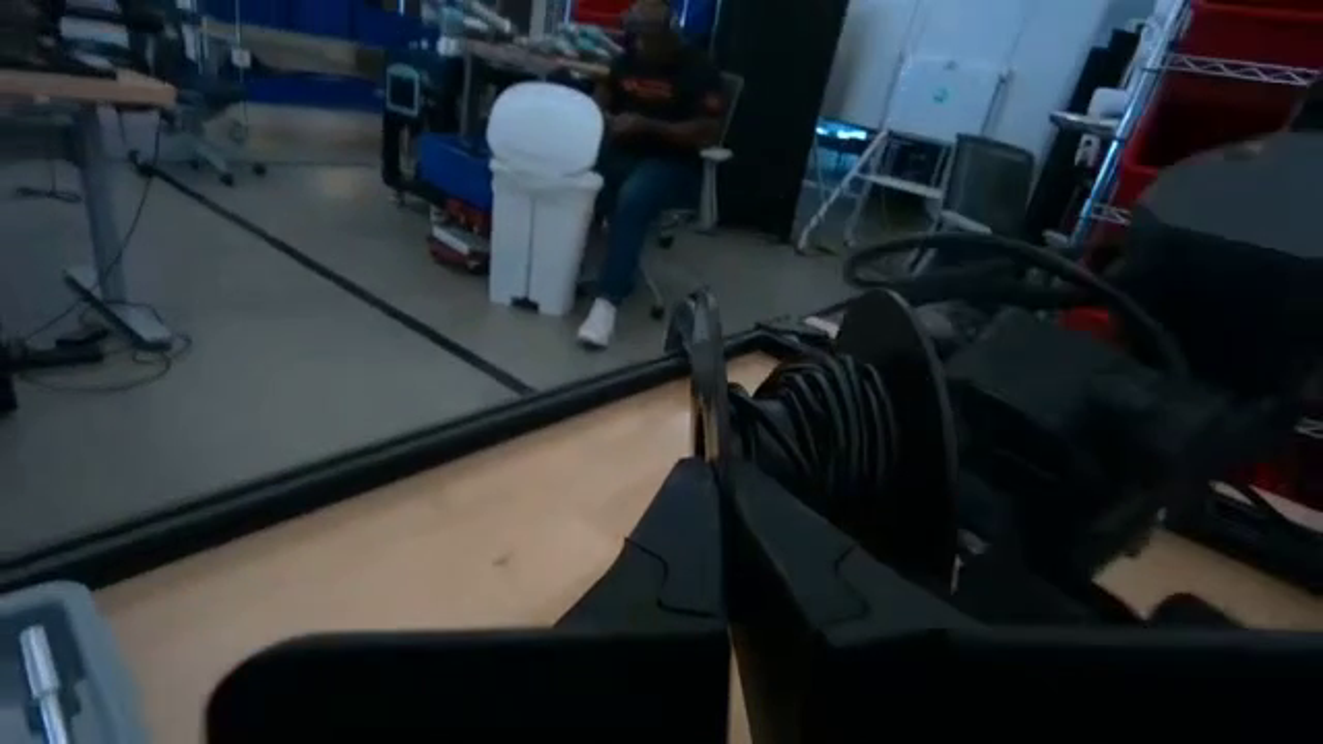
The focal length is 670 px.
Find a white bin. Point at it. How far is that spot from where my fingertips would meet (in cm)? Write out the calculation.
Where the fingertips would meet: pixel (727, 494), depth ≈ 11.0 cm
White bin: pixel (540, 203), depth ≈ 265.6 cm
Forward = object depth - fingertip depth = 265.6 - 11.0 = 254.6 cm
Right of the fingertips ≈ -50.7 cm
Down from the fingertips ≈ -71.0 cm
Distance = sqrt(forward^2 + right^2 + down^2) = sqrt(254.6^2 + (-50.7)^2 + (-71.0)^2) = 269.1 cm
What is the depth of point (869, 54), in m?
4.13
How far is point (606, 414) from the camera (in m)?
0.51
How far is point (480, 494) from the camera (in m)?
0.39
